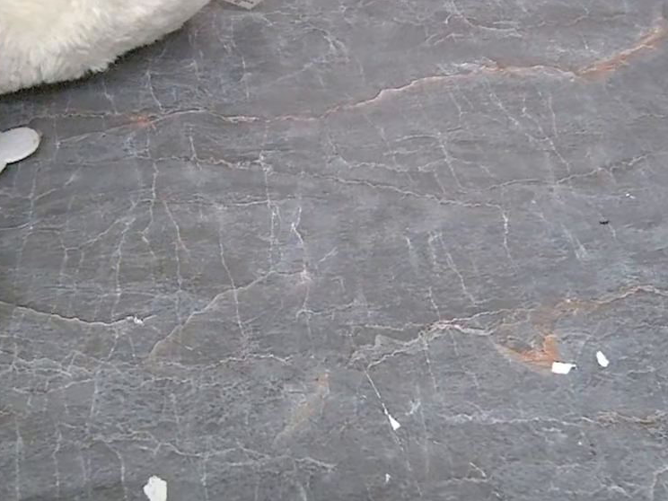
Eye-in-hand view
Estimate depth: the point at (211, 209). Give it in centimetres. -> 23.7 centimetres.
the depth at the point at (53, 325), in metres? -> 0.195 metres.
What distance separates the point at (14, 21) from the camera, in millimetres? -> 221 millimetres.
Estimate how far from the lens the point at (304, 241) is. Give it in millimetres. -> 229 millimetres.
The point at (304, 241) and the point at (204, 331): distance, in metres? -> 0.053 metres.
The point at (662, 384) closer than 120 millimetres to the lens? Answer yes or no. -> No.
